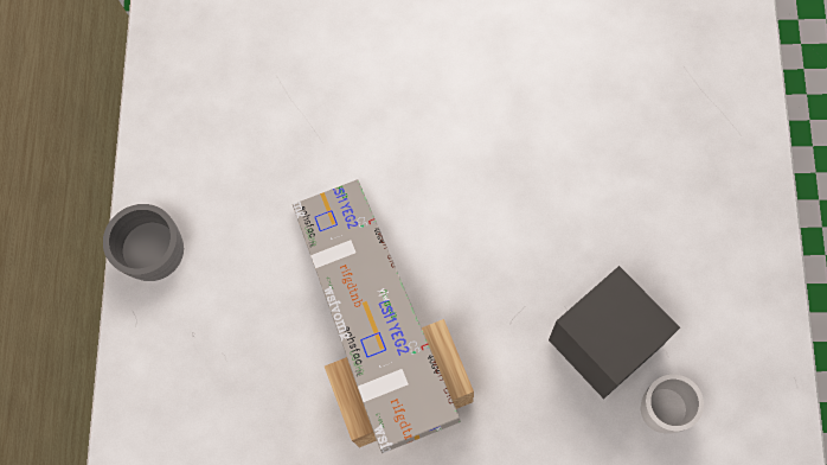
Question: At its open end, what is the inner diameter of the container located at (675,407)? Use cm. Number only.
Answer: 3

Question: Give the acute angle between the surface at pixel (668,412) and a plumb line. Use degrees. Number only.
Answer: 90

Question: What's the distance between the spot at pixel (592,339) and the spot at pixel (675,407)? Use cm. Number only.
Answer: 9

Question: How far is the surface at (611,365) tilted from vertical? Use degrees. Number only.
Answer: 90

